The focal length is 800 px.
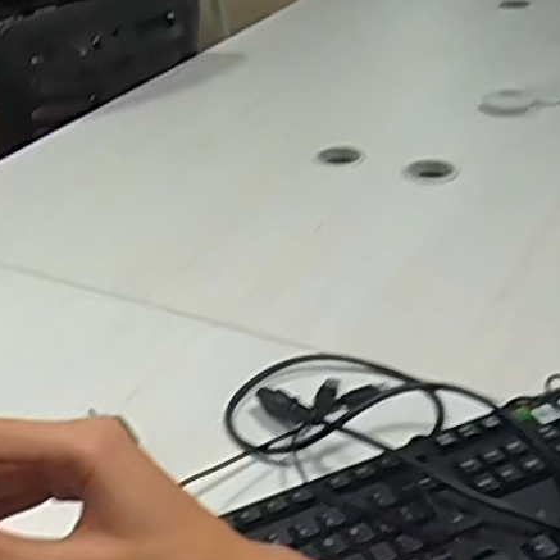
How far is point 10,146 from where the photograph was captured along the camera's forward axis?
3.969 feet

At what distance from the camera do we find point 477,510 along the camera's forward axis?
1.645 ft

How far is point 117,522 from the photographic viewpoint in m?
0.29

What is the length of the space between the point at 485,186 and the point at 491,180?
0.034 feet

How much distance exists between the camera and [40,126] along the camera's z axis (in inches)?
47.13

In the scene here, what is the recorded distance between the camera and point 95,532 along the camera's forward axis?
0.944 ft

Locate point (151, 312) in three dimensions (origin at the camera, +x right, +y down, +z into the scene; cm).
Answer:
(-12.3, 3.1, 76.1)

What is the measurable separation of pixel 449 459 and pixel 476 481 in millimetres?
26

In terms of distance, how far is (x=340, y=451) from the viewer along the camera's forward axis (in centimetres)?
58.5

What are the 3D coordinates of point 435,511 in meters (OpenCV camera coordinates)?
(0.100, 0.149, 0.503)

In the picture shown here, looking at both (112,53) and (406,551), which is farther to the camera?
(112,53)

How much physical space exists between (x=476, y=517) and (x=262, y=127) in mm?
694

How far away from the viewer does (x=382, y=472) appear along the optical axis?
530mm

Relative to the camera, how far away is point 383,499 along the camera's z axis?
51.4 cm

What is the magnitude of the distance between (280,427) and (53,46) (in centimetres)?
89.8

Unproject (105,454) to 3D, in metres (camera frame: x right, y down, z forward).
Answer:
(-0.066, 0.066, 0.293)

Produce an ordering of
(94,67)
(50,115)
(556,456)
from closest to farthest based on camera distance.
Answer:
(556,456) < (50,115) < (94,67)

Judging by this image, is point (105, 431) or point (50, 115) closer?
point (105, 431)

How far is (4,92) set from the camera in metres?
1.18

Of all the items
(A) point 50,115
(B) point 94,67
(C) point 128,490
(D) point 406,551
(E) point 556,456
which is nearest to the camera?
(C) point 128,490

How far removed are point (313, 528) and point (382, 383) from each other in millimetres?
193
